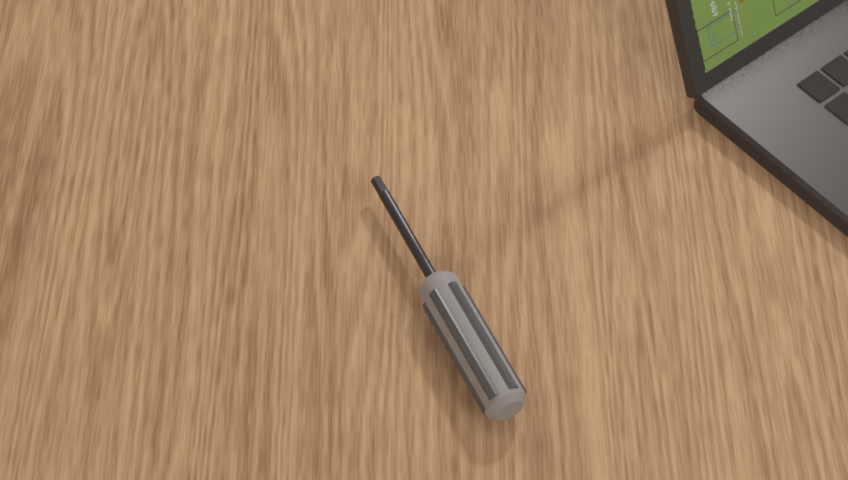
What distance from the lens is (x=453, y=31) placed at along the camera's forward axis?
2.842ft

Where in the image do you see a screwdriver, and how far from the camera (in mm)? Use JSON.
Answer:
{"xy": [461, 328], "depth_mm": 724}

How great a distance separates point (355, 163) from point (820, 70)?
0.829ft

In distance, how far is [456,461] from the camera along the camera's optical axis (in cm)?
70.5

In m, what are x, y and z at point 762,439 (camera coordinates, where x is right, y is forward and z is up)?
(0.152, 0.722, -0.090)

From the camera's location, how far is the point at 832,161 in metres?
0.810

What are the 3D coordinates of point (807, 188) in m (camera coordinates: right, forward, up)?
(0.191, 0.800, 0.026)

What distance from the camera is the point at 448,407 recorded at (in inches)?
28.41

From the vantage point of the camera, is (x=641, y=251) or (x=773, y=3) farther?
(x=773, y=3)

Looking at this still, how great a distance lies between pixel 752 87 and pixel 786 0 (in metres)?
0.054

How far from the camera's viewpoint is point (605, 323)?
755mm

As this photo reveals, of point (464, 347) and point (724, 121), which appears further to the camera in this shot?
point (724, 121)

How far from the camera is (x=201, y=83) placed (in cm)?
83.2

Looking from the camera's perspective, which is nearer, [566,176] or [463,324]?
[463,324]

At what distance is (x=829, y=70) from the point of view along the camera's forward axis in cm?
84.8

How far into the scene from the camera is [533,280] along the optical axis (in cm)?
76.8

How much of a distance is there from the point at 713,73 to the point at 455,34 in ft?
0.455

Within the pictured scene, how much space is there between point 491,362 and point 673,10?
8.61 inches
